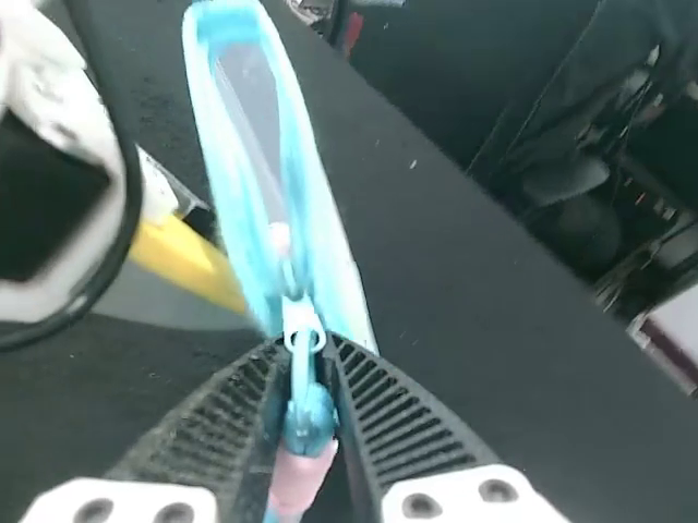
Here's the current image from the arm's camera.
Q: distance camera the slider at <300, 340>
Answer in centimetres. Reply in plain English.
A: Measured from the camera, the slider at <300, 340> is 12.1 cm away.
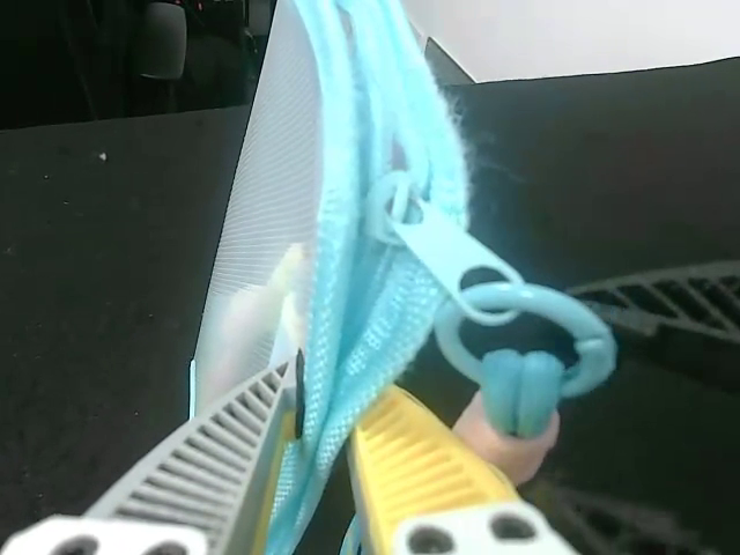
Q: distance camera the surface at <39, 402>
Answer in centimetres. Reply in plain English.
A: Measured from the camera, the surface at <39, 402> is 26.5 cm away.
